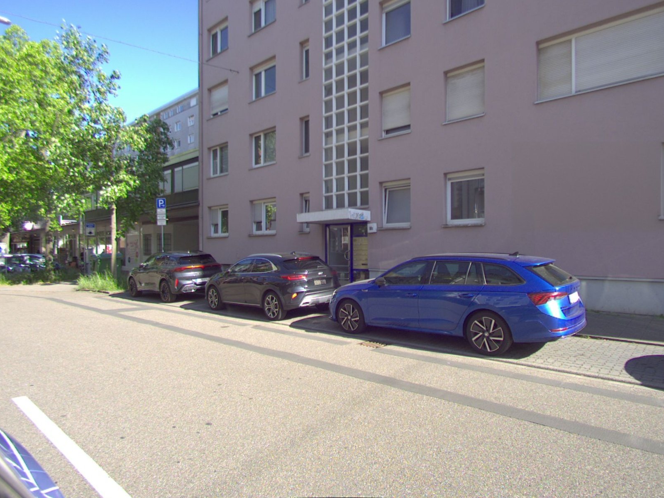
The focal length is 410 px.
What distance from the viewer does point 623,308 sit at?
27.7 ft

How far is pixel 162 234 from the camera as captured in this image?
28724mm

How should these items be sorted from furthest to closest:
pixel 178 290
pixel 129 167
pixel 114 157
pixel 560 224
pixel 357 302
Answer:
pixel 129 167 → pixel 114 157 → pixel 178 290 → pixel 560 224 → pixel 357 302

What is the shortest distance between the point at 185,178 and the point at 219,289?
16.8 meters

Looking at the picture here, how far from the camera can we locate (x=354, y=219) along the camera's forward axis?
1257 centimetres

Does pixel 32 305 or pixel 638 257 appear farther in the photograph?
pixel 32 305

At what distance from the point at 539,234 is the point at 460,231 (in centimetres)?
199

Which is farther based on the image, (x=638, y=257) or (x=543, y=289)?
(x=638, y=257)

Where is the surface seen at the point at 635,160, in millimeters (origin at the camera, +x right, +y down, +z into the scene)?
(6478, -1841, 8626)

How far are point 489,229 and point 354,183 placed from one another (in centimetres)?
670

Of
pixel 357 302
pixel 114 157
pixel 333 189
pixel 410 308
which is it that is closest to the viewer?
pixel 410 308

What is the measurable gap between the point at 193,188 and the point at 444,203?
18037 millimetres

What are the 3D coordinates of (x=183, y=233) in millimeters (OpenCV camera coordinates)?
(-10354, -1043, 29282)

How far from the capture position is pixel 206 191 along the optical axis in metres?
19.9

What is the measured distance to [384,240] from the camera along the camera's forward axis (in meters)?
12.7

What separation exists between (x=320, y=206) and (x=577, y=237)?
26.9 feet

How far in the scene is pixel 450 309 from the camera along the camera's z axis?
6441 millimetres

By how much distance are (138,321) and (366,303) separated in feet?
18.2

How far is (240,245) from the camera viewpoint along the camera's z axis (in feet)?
58.8

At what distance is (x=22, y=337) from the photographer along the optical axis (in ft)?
25.5

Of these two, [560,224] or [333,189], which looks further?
[333,189]

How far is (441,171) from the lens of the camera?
11302mm

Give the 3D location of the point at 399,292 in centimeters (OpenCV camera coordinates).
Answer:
(115, 71, 704)
